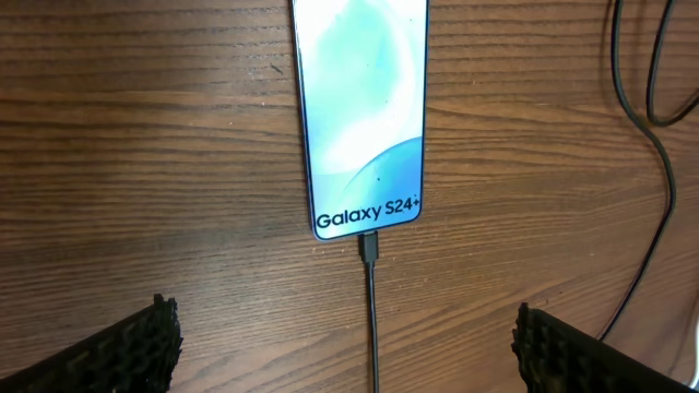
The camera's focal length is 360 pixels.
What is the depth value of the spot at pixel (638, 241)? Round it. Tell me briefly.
It's roughly 15 inches from the lens.

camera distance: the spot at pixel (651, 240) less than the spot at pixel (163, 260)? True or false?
False

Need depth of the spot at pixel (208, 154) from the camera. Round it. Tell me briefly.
Roughly 7 inches.

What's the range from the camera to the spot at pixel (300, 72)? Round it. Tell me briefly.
Estimated at 7 inches.

